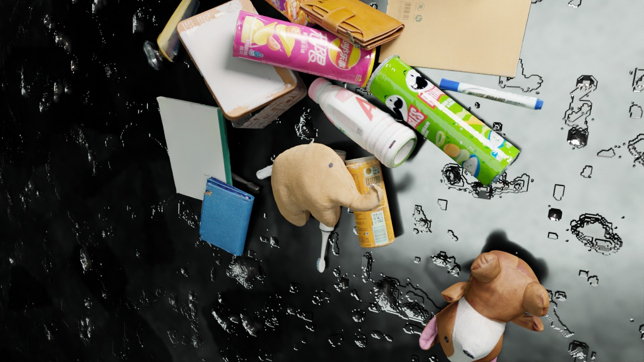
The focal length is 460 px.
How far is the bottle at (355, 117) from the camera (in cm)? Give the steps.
Edge pixels: (311, 82), (409, 156)
Physical size parallel to the image plane ≈ 19.5 cm
Apparent size = √((409 - 311)² + (156 - 82)²) = 123 px
Depth = focal length · physical size / apparent size = 460 · 19.5 / 123 = 72.9 cm
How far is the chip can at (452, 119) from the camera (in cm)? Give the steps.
Edge pixels: (376, 68), (504, 170)
Physical size parallel to the image plane ≈ 24.2 cm
Apparent size = √((504 - 376)² + (170 - 68)²) = 164 px
Depth = focal length · physical size / apparent size = 460 · 24.2 / 164 = 67.9 cm
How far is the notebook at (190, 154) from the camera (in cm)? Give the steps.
Edge pixels: (180, 99), (200, 199)
Physical size parallel to the image plane ≈ 19.5 cm
Apparent size = √((200 - 180)² + (199 - 99)²) = 102 px
Depth = focal length · physical size / apparent size = 460 · 19.5 / 102 = 87.9 cm
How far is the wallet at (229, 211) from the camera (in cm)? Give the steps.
Edge pixels: (231, 185), (218, 247)
Physical size parallel to the image plane ≈ 12.2 cm
Apparent size = √((231 - 218)² + (247 - 185)²) = 63 px
Depth = focal length · physical size / apparent size = 460 · 12.2 / 63 = 89.1 cm
